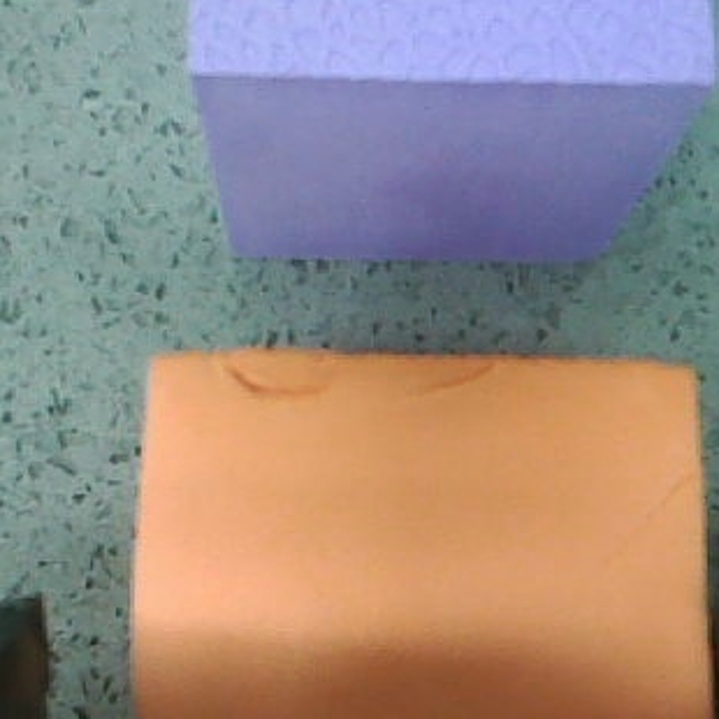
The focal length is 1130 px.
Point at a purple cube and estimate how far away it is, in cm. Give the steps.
Pixel: (432, 77)
Edge pixels: (195, 82), (713, 82)
Size in the image = 713 - 195 = 518 px
True size: about 5.9 cm
Depth = focal length * true size / size in the image = 1130 * 5.9 / 518 = 12.9 cm
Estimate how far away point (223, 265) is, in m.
0.188
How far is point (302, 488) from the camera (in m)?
0.121
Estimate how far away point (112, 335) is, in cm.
18.4
